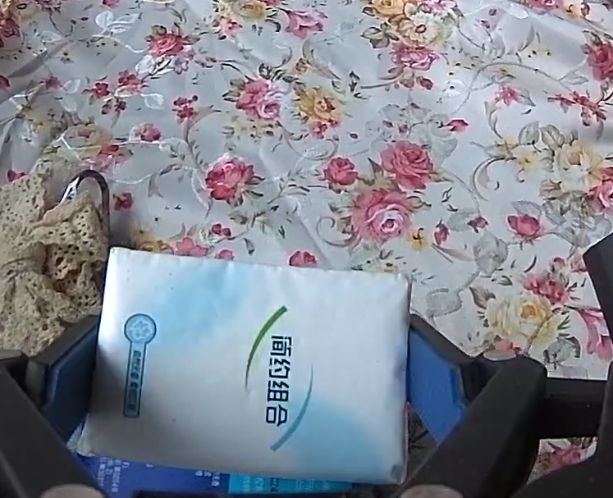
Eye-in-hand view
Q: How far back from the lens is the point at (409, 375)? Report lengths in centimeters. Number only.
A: 12.5
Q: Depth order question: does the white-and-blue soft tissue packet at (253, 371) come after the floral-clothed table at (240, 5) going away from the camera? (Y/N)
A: N.
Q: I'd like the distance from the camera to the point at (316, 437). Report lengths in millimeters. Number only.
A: 117
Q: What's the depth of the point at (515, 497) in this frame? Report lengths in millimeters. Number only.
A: 59
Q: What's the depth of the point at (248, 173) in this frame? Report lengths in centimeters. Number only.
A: 29.1
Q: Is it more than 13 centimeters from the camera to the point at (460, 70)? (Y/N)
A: Y.
